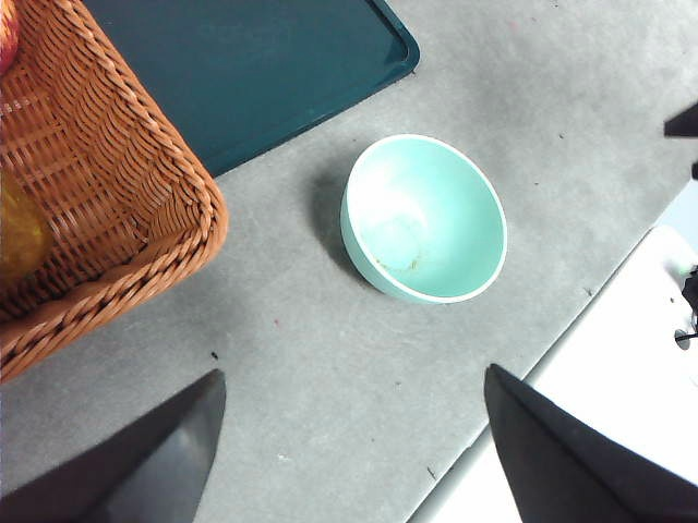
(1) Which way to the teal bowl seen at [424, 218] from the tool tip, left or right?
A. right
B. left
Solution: A
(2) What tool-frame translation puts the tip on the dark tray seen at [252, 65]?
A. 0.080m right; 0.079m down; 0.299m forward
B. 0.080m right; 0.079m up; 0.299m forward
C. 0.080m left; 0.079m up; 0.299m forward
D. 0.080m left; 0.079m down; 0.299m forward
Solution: C
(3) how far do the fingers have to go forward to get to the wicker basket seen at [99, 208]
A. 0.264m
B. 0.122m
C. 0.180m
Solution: C
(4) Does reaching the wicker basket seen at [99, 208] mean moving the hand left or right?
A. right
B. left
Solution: B
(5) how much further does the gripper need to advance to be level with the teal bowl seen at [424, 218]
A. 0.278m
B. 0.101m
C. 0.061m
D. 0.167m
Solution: A
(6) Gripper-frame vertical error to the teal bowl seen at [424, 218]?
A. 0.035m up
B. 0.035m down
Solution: B
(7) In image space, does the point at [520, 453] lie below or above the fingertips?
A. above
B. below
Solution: B
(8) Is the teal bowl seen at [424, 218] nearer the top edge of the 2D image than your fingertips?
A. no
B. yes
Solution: B
